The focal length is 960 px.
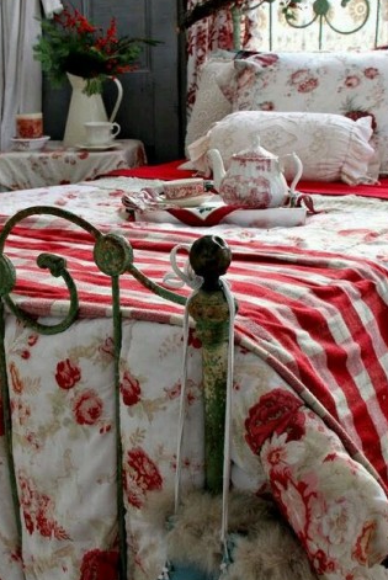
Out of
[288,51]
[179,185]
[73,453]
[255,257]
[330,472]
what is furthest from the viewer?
[288,51]

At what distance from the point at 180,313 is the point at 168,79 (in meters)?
2.47

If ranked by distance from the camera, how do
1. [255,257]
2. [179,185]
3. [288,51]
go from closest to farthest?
[255,257] → [179,185] → [288,51]

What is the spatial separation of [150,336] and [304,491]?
303mm

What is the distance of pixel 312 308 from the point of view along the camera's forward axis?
4.78 feet

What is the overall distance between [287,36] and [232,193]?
1.36 m

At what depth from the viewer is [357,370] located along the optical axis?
1.44m

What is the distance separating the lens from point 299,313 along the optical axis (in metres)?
1.42

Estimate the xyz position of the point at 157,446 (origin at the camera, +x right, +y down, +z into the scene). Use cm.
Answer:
(-5, 21, 132)

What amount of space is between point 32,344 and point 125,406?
0.18 meters

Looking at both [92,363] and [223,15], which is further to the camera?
[223,15]

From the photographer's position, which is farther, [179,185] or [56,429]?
[179,185]

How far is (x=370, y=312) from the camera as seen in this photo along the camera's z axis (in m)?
1.56

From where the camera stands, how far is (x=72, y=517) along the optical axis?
1396 mm

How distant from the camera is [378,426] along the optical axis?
1428 millimetres

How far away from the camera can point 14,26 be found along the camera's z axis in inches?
147

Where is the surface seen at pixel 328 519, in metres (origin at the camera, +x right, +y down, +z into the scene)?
(0.16, 0.27, 1.15)

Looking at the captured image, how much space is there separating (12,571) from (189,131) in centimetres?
190

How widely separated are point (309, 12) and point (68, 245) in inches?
70.9

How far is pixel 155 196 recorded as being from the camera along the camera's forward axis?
2.41 m

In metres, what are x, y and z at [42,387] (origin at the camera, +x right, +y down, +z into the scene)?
(-0.22, 0.14, 1.40)

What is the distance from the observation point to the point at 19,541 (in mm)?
1518
